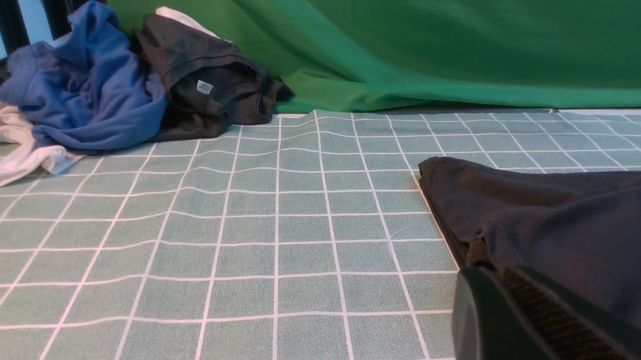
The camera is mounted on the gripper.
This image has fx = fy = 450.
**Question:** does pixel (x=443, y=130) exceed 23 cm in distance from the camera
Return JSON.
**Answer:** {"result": true}

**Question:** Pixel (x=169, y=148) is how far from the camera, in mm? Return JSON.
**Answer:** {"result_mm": 515}

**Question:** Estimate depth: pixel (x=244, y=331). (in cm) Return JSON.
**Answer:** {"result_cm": 30}

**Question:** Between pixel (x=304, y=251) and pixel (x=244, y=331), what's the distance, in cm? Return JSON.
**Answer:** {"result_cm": 9}

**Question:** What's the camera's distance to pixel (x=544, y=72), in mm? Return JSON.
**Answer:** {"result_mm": 645}

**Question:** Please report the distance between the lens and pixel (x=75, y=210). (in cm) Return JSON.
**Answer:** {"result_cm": 41}

